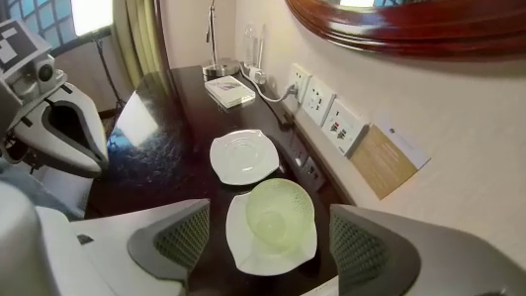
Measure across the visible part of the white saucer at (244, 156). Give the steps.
Physical size: about 14.1 cm
Opposite edges: (212, 168), (274, 147)
Size in the image = sqrt((274 - 212)^2 + (168 - 147)^2) = 65 px
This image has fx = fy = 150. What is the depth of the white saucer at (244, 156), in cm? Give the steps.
Depth = focal length * physical size / size in the image = 150 * 14.1 / 65 = 32.5 cm
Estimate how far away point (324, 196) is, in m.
0.276
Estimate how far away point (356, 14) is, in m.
0.183
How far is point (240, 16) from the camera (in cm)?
90.5
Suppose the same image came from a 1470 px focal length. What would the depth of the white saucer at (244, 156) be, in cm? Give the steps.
Depth = focal length * physical size / size in the image = 1470 * 14.1 / 65 = 318.9 cm
